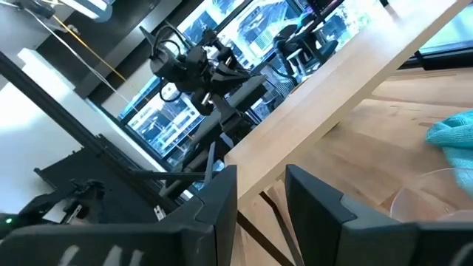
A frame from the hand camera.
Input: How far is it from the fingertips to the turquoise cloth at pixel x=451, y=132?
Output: around 28.8cm
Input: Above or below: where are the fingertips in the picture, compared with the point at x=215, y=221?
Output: above
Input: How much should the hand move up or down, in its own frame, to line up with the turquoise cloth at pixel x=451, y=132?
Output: down: 4.1cm
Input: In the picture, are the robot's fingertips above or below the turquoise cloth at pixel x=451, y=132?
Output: below
